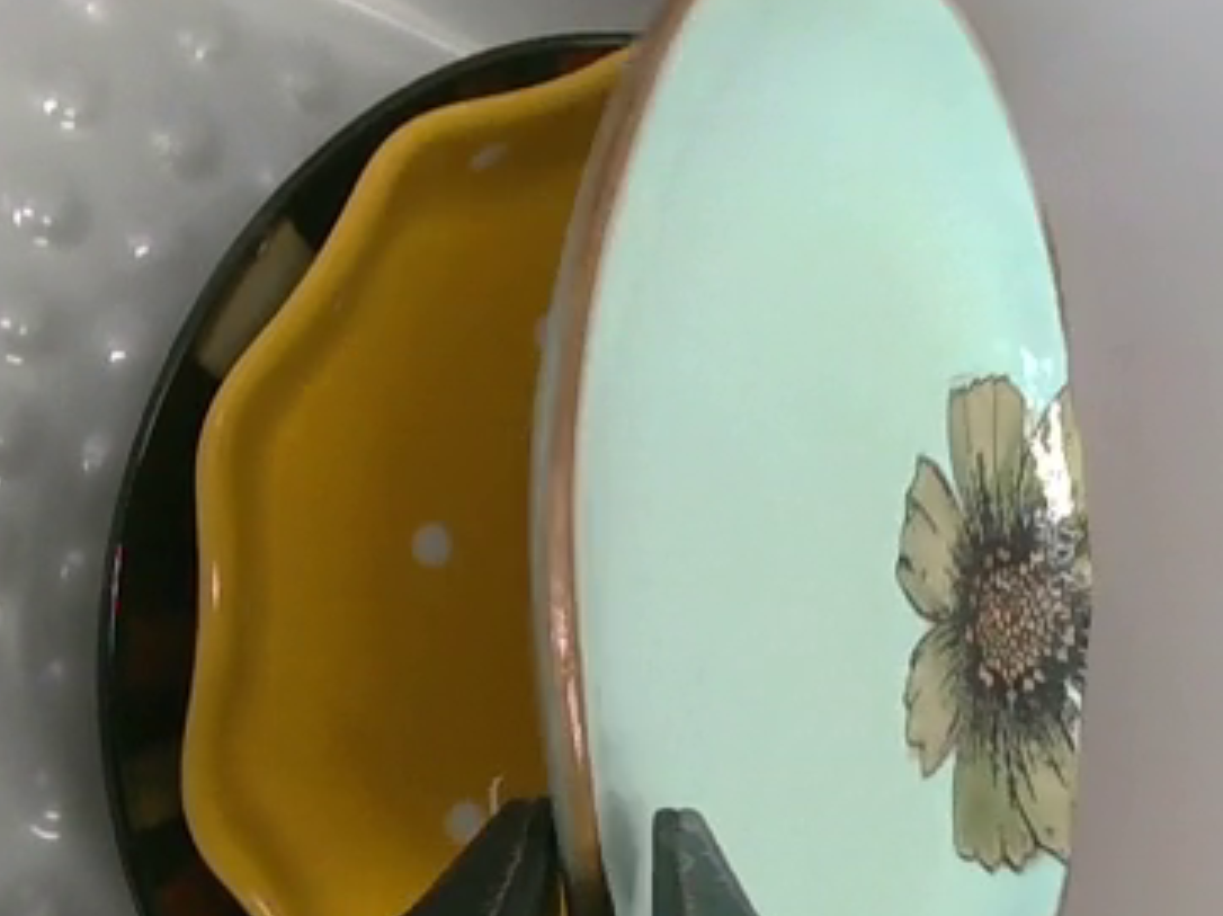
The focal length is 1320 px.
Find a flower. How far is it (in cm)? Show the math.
Pixel: (998, 549)
Edge pixels: (993, 380), (993, 866)
Size in pixels = 866 - 380 = 486 px
Physical size ≈ 8.7 cm
Depth = focal length · physical size / size in pixels = 1320 · 8.7 / 486 = 23.6 cm
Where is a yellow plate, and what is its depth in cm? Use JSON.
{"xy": [359, 735], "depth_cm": 19.9}
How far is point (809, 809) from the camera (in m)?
0.189
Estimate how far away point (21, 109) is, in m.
0.198
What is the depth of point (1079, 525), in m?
0.261
